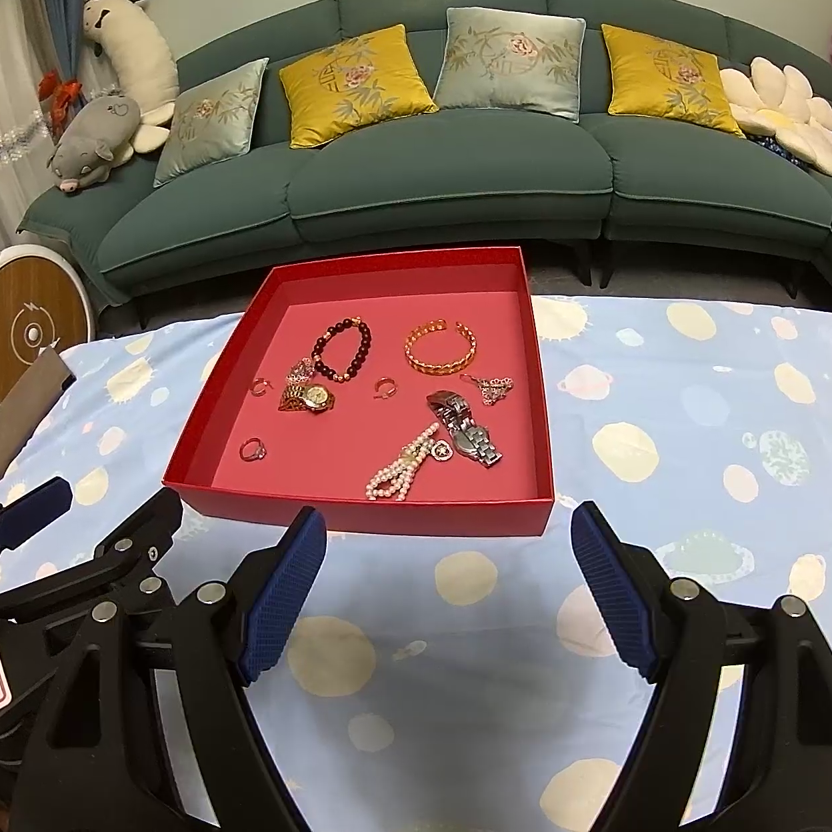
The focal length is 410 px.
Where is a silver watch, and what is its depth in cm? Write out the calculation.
Position in the image: (466, 428)
Opposite edges: (441, 390), (488, 467)
Apparent size = sqrt((488 - 441)**2 + (467 - 390)**2) = 90 px
Real size ~ 6.2 cm
Distance from the camera = focal length * real size / apparent size = 410 * 6.2 / 90 = 28.2 cm
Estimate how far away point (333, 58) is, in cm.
87.9
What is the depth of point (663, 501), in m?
0.23
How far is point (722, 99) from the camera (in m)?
0.76
